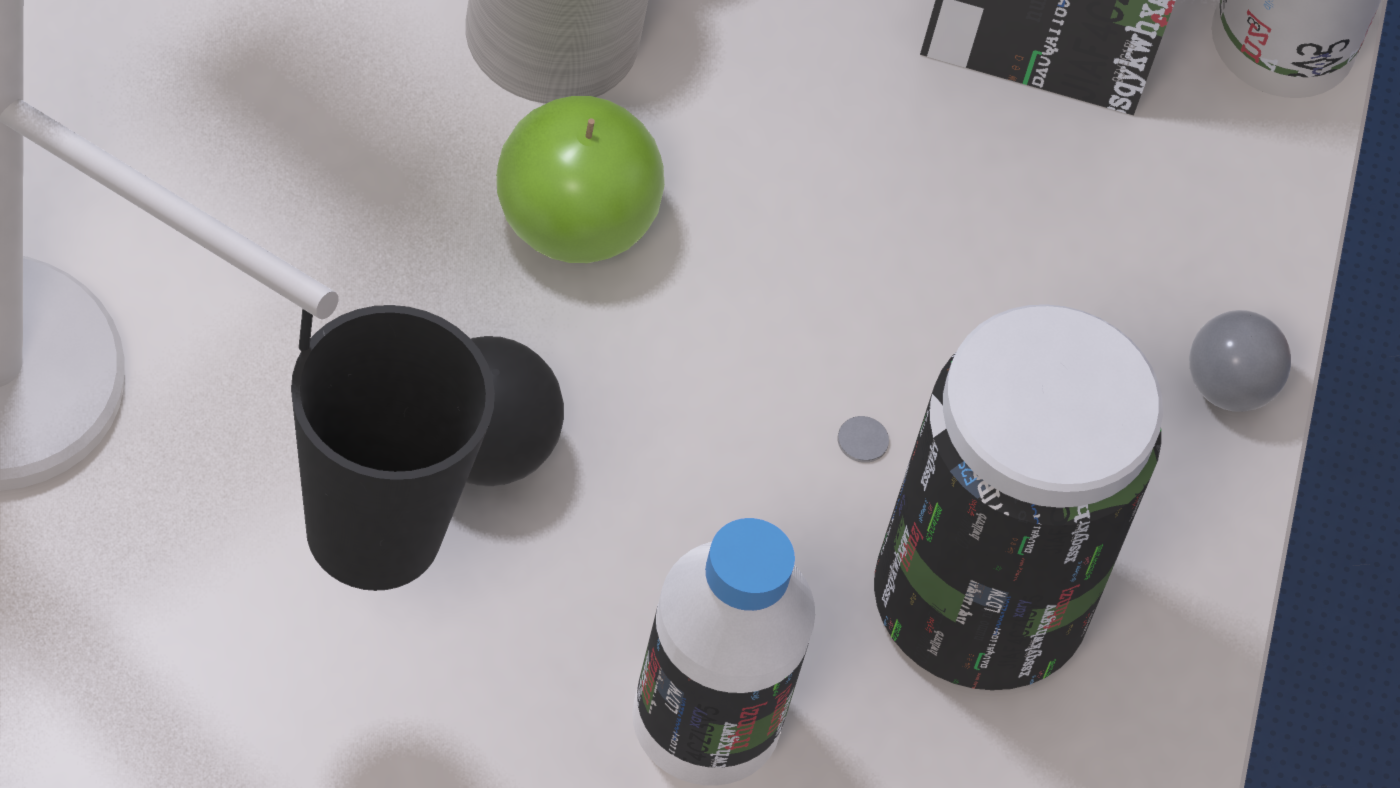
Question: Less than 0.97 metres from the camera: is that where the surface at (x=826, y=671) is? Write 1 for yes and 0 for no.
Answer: 0

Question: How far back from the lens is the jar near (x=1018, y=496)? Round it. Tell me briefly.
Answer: I'd estimate 1.6 metres.

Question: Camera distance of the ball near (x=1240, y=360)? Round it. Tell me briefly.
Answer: Roughly 1.8 metres.

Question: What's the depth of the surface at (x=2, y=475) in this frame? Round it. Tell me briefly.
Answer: Roughly 1.7 metres from the viewpoint.

